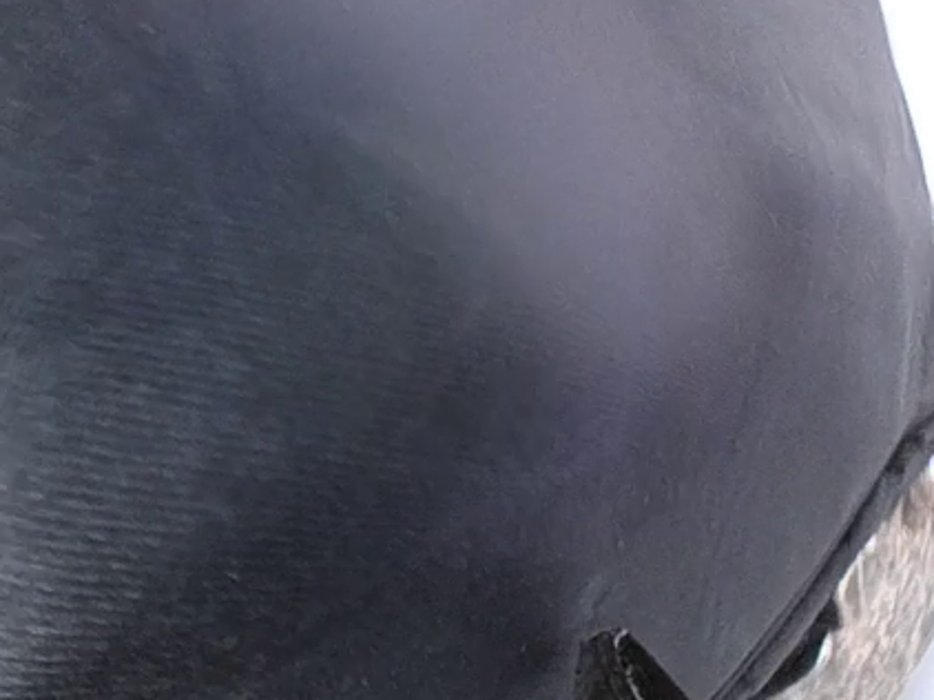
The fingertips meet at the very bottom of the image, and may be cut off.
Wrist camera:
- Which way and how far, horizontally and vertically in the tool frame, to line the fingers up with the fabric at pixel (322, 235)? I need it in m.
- Left 0.009 meters and up 0.053 meters.
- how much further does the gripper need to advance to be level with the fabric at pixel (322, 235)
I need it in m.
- 0.025 meters.
